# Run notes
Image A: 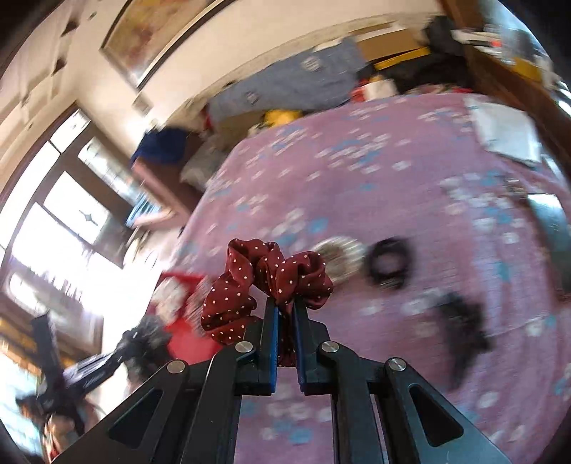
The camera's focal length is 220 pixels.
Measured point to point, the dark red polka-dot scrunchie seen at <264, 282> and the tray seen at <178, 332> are thirty-one centimetres apart.
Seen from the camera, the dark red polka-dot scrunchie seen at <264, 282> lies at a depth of thirteen centimetres.
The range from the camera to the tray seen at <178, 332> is thirty-five centimetres.
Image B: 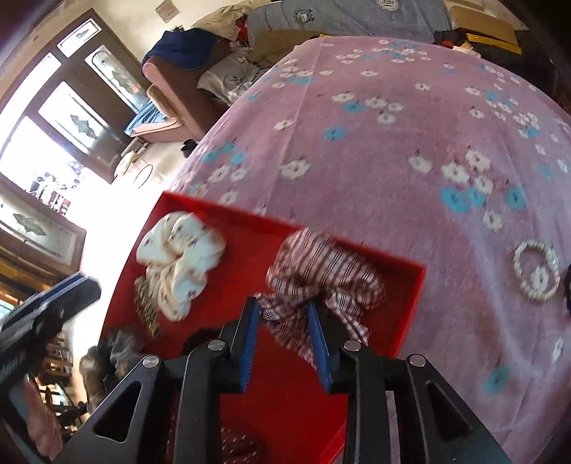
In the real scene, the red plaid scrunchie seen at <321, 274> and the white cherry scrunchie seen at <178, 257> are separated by twelve centimetres, point to point.
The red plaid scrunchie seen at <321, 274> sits eleven centimetres from the camera.
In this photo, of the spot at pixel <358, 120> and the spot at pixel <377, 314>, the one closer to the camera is the spot at pixel <377, 314>.
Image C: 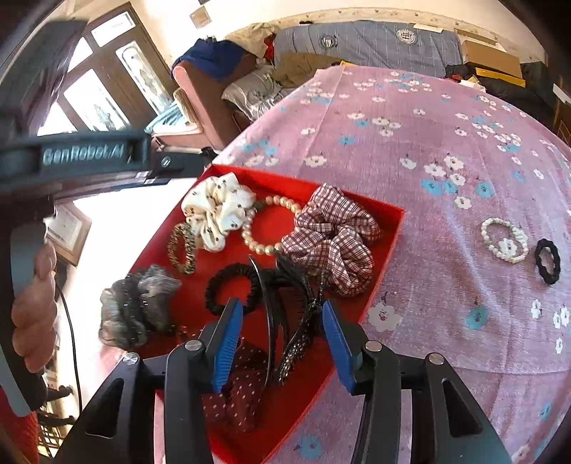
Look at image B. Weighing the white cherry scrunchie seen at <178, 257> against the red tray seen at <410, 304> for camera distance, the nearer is the red tray.
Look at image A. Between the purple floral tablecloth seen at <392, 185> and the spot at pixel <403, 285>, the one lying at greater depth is the purple floral tablecloth seen at <392, 185>.
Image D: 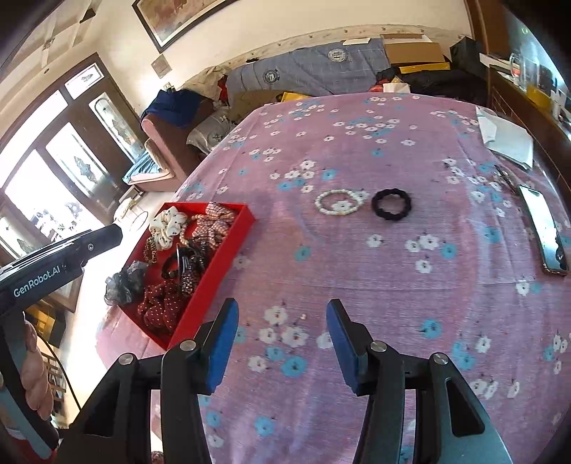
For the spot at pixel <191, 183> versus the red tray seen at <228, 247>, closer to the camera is the red tray seen at <228, 247>.
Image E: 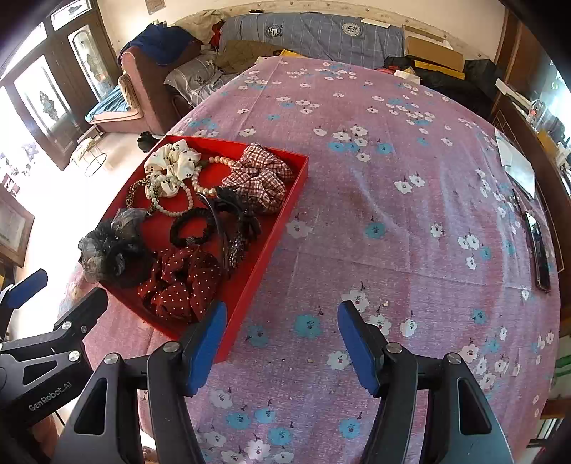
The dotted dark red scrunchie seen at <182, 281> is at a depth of nineteen centimetres.
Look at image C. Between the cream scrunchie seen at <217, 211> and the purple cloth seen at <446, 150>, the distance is thirty centimetres.
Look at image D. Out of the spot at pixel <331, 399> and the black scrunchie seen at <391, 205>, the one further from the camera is the black scrunchie seen at <391, 205>.
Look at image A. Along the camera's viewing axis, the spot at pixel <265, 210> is forty-two centimetres out.
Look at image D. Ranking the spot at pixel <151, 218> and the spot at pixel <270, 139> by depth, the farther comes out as the spot at pixel <151, 218>.
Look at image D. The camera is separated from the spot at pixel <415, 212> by twenty-five centimetres.
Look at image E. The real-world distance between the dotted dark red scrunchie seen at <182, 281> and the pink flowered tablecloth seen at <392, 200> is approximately twenty-six centimetres.
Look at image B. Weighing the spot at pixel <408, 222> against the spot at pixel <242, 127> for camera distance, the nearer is the spot at pixel <408, 222>.
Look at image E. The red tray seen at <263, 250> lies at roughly nineteen centimetres from the camera.
